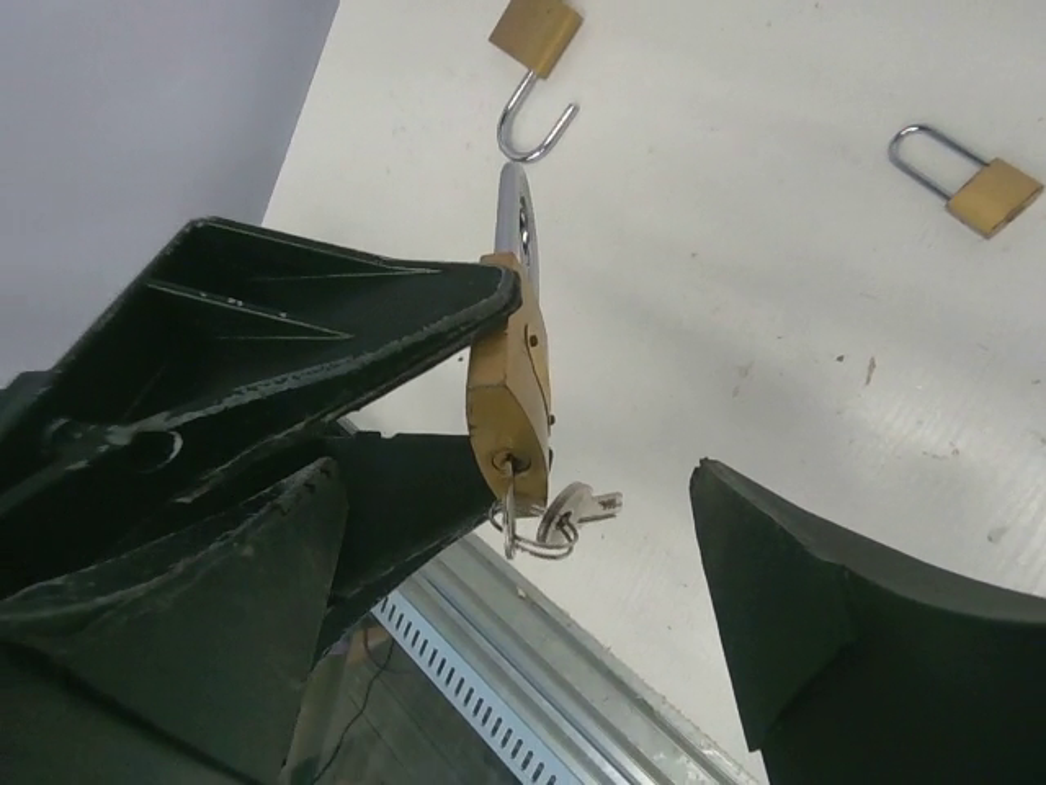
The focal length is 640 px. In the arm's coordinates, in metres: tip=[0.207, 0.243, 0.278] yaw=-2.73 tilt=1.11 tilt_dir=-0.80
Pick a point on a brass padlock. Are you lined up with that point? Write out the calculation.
Brass padlock: at (1001, 192)
Where the gripper would land, going straight down: (523, 472)
Offset right in the image ≈ 0.106 m
Offset up in the image ≈ 0.133 m
Image right, in the arm's axes = (cos(yaw), sin(yaw)) = (cos(-2.73), sin(-2.73)) = (-0.916, -0.400)
Image up, in the arm's axes = (-sin(yaw), cos(yaw)) = (0.400, -0.916)
Move = offset right × image right + offset up × image up = 0.106 × (-0.916, -0.400) + 0.133 × (0.400, -0.916) = (-0.044, -0.164) m
Target = tip + move = (0.207, 0.243) + (-0.044, -0.164) = (0.163, 0.079) m
Distance to move = √((-0.044)² + (-0.164)²) = 0.170 m
Lined up (within 0.02 m)? 0.170 ≥ 0.02, so no
